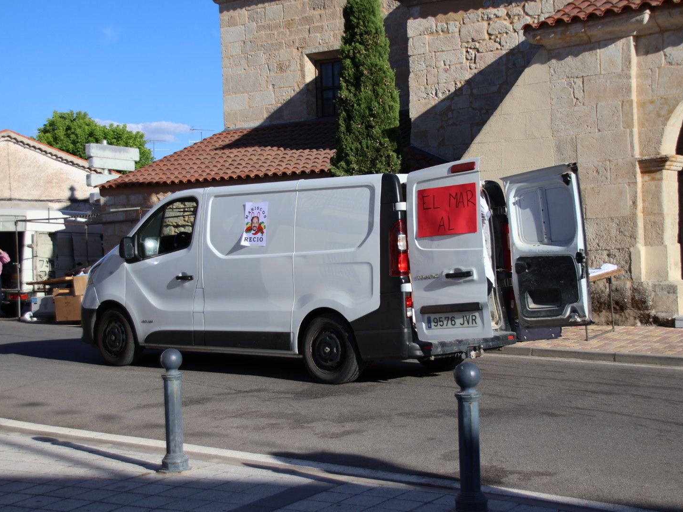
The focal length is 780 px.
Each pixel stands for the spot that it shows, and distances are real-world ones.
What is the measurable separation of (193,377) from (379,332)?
8.29ft

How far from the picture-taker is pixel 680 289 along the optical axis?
11.9 metres

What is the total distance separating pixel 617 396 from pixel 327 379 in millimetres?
2848

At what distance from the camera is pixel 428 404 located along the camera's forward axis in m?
7.06

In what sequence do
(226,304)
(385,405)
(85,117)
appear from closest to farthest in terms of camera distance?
(385,405), (226,304), (85,117)

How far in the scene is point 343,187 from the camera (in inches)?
313

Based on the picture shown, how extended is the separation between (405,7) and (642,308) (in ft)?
32.8

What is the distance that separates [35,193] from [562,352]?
28960 mm

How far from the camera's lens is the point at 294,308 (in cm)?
825

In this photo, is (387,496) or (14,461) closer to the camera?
(387,496)

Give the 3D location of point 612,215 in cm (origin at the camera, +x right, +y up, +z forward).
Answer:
(432, 65, 1237)

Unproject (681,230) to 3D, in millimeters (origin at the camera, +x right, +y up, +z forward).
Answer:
(7106, 531, 16228)

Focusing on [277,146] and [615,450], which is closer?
[615,450]

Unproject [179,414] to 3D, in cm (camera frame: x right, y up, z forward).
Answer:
(-105, -103, 505)

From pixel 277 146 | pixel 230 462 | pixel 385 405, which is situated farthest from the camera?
pixel 277 146

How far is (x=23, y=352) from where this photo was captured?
454 inches

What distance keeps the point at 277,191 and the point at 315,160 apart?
351 inches

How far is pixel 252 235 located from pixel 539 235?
3189 millimetres

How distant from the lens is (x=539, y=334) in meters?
8.12

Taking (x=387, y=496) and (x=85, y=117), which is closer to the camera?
(x=387, y=496)

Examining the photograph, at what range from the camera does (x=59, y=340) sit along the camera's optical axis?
42.8 ft

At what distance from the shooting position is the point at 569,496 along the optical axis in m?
4.47

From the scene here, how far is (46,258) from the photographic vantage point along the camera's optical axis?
19.5m
